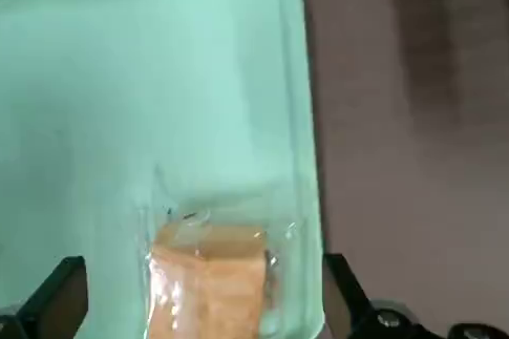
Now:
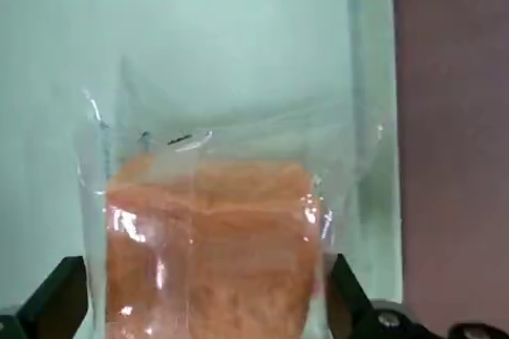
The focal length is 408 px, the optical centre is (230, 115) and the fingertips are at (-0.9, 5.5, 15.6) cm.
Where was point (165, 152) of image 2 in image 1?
[182, 225]
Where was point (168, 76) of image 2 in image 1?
[183, 175]
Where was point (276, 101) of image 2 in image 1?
[248, 188]
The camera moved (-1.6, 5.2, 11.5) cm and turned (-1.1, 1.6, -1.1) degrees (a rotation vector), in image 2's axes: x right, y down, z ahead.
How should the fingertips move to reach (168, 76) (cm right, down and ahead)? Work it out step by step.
Same point in image 1: (183, 175)
Lens distortion: small
Corrected for the turn = (183, 175) rotated by (1.1, -1.6, 1.1) degrees = (170, 166)
Disparity in y = 166 - 76 = 90 px
Pixels from centre = 166 - 115 = 51 px
Depth = (focal length * move down - pixels from centre * move ahead) / disparity = (408 * 5.2 - 51 * 11.5) / 90 = (2121.6 - 586.5) / 90 = 1535.1 / 90 = 17.1 cm
Right of the camera = (x - centre x) * depth / focal length = (168 - 230) * 17.1 / 408 = -2.6 cm
Down from the camera = (y - centre y) * depth / focal length = (76 - 115) * 17.1 / 408 = -1.6 cm
Offset = (right, down, depth) - fingertips = (-2.6, -1.6, 17.1) - (-0.9, 5.5, 15.6) = (-1.7, -7.1, 1.5) cm
If I closed now, would that point be between the fingertips? no
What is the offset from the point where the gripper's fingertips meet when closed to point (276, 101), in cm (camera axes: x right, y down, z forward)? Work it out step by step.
Same point in image 1: (248, 188)
Lens distortion: small
Corrected for the turn = (248, 188) rotated by (1.1, -1.6, 1.1) degrees = (235, 180)
Disparity in y = 180 - 101 = 79 px
Pixels from centre = 180 - 115 = 65 px
Depth = (focal length * move down - pixels from centre * move ahead) / disparity = (408 * 5.2 - 65 * 11.5) / 79 = (2121.6 - 747.5) / 79 = 1374.1 / 79 = 17.4 cm
Right of the camera = (x - centre x) * depth / focal length = (276 - 230) * 17.4 / 408 = 2.0 cm
Down from the camera = (y - centre y) * depth / focal length = (101 - 115) * 17.4 / 408 = -0.6 cm
Offset = (right, down, depth) - fingertips = (2.0, -0.6, 17.4) - (-0.9, 5.5, 15.6) = (2.9, -6.1, 1.8) cm
If I closed now, would that point be between the fingertips? no
